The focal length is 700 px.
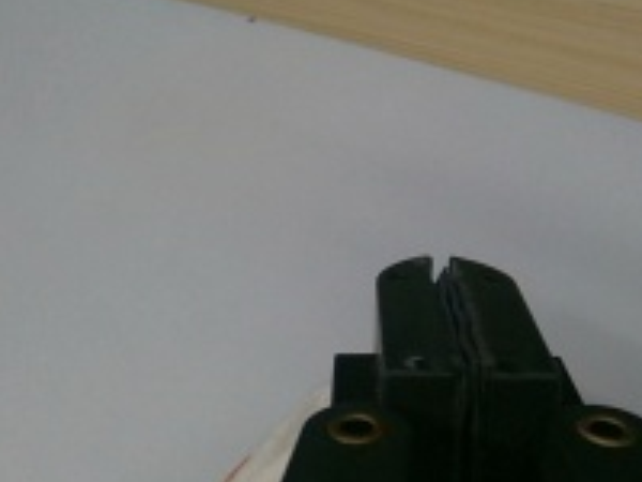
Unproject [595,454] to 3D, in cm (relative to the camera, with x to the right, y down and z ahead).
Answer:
(2.7, 2.1, 6.7)

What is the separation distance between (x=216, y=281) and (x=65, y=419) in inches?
2.41

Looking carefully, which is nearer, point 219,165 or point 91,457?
point 91,457

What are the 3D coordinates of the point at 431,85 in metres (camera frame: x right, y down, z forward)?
(0.041, -0.057, 0.257)

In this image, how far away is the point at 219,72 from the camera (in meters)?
0.299

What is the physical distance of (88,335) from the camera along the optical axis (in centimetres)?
23.2

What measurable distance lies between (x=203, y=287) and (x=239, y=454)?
0.202ft

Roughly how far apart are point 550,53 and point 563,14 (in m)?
0.024

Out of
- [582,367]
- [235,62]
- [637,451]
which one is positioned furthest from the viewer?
[235,62]

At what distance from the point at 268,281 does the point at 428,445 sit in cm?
14.8

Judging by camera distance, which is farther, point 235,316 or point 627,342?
point 235,316

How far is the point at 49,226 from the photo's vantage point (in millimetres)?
271

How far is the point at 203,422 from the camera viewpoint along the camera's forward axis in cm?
19.8

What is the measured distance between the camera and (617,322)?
18.0 centimetres

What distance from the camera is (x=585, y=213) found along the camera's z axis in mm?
204

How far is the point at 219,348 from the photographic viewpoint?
8.40 inches

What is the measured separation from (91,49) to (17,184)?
3.26 inches

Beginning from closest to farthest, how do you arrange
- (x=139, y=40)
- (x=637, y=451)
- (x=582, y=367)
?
(x=637, y=451) → (x=582, y=367) → (x=139, y=40)

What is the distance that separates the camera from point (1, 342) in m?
0.242

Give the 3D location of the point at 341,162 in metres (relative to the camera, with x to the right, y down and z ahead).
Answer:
(0.008, -0.027, 0.246)

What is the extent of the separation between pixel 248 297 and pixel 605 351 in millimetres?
107

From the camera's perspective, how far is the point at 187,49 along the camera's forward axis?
1.037ft

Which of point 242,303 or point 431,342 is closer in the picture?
point 431,342
